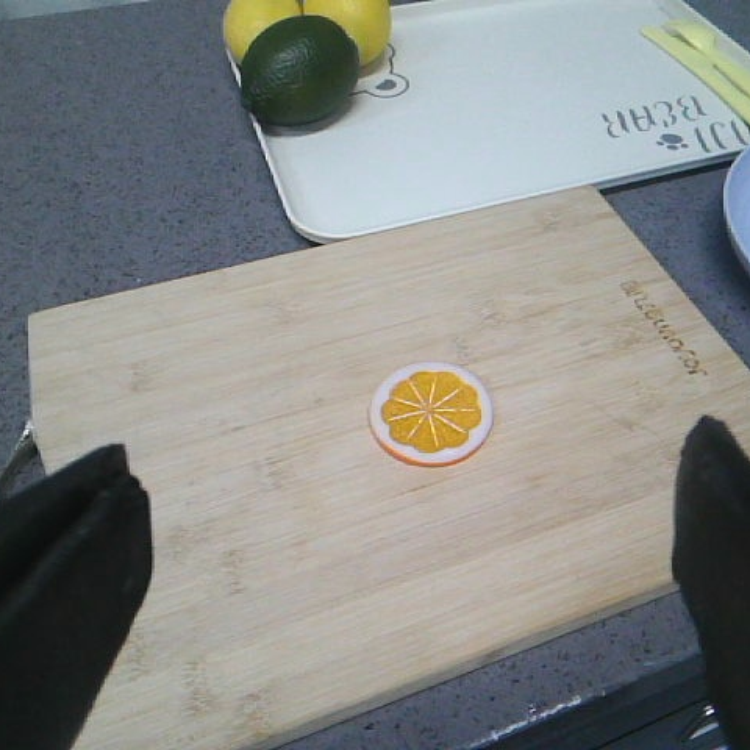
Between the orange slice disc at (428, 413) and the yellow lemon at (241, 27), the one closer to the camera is the orange slice disc.
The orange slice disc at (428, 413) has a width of 6 cm.
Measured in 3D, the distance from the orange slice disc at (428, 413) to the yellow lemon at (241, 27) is 34 cm.
